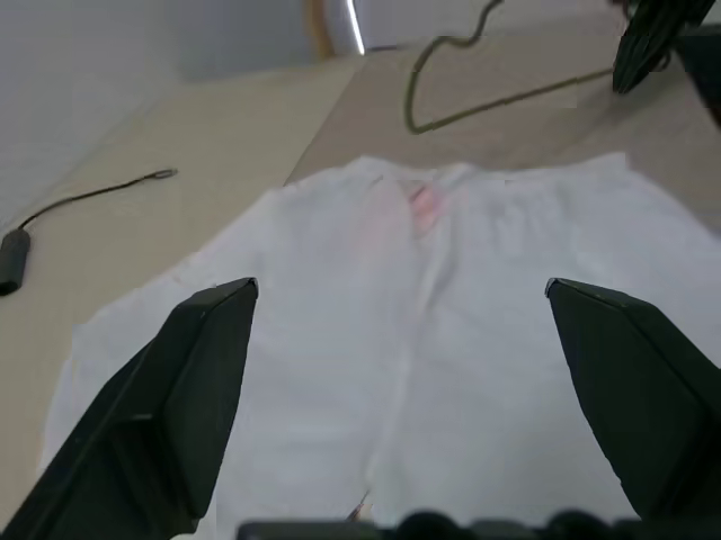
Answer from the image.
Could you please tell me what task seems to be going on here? The gripper seems to be getting ready to handle or fold a white piece of fabric laid out on a surface.
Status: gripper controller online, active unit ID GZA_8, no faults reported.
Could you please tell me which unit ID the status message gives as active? GZA_8
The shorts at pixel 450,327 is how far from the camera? 25.7 centimeters
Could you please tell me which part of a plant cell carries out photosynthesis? The chloroplast.
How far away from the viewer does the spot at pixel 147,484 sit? 6.3 centimeters
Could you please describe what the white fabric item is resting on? The white fabric item is lying on a beige, table-like surface.
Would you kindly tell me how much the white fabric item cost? I can't tell its price from the photo.
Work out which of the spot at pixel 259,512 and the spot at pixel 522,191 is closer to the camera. The spot at pixel 259,512
